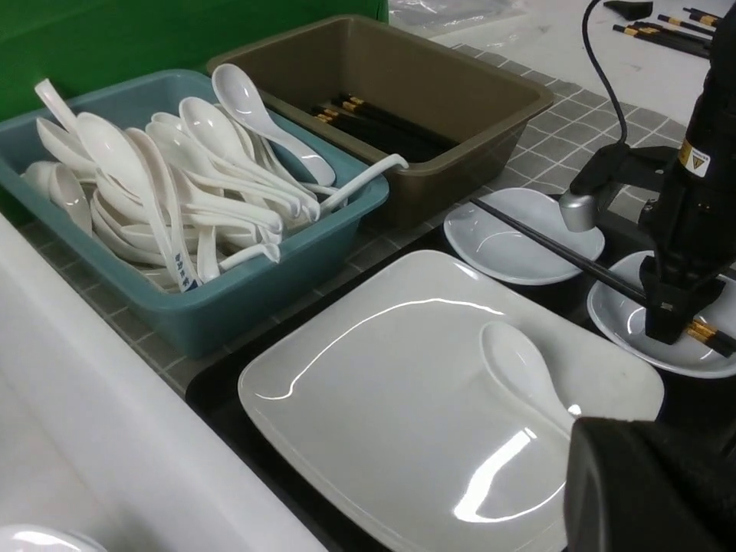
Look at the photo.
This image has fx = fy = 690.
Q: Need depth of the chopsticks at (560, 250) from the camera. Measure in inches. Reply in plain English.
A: Seen from the camera, the chopsticks at (560, 250) lies at a depth of 23 inches.
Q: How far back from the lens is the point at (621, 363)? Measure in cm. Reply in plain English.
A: Seen from the camera, the point at (621, 363) lies at a depth of 51 centimeters.
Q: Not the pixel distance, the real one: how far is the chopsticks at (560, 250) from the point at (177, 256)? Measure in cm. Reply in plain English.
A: The Euclidean distance from the chopsticks at (560, 250) to the point at (177, 256) measures 31 centimeters.
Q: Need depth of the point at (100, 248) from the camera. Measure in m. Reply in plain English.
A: From where the picture was taken, the point at (100, 248) is about 0.49 meters away.
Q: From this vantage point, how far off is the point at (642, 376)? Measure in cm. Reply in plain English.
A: The camera sees the point at (642, 376) at a depth of 50 centimeters.
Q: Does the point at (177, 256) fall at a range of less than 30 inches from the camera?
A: yes
